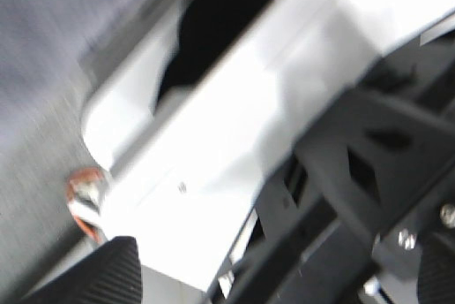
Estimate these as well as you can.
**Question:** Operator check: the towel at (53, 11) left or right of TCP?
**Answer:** left

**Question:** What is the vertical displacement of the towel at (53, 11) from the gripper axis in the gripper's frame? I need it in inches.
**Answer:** up 2.5 inches

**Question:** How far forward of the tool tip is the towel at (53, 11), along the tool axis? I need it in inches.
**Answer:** 2.6 inches

